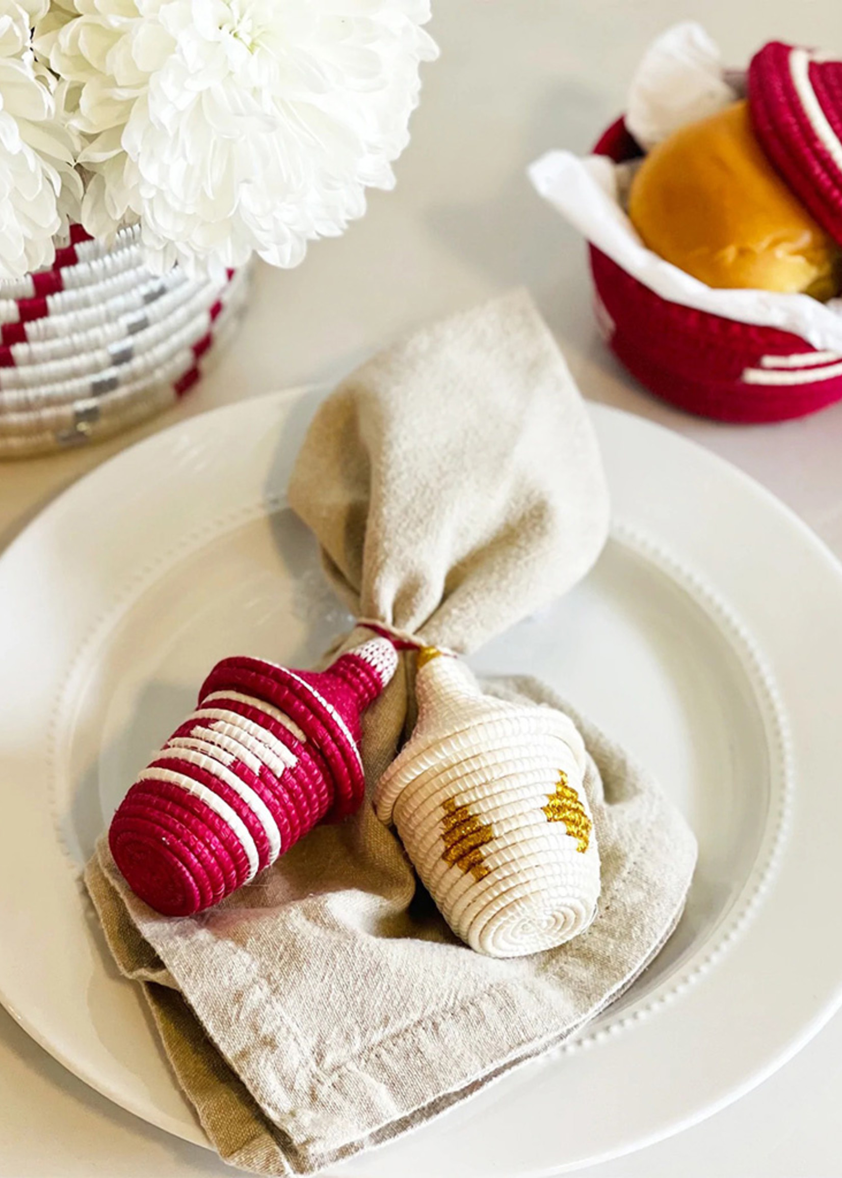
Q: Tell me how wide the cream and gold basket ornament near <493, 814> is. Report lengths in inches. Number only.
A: 2.1
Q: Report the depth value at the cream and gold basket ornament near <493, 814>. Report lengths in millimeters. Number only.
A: 510
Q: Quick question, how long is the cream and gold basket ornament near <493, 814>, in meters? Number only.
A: 0.092
